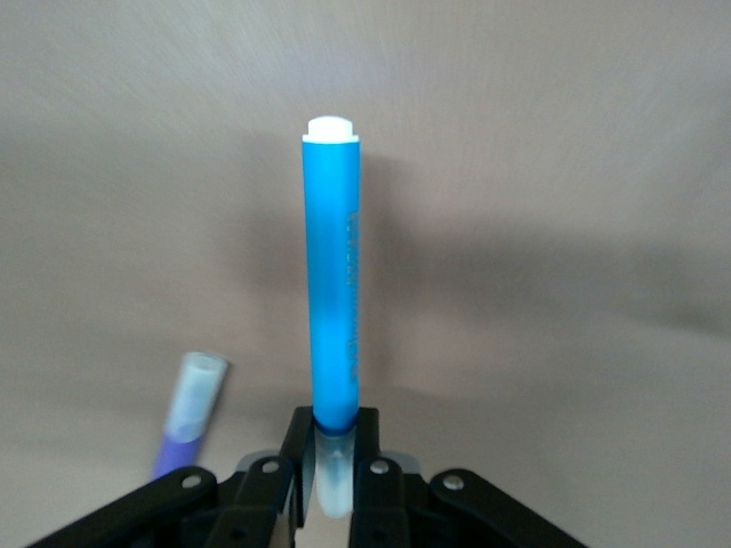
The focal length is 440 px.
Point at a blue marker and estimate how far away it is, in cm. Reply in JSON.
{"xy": [331, 147], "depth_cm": 11.4}
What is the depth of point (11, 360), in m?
0.185
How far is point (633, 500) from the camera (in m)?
0.199
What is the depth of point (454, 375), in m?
0.183
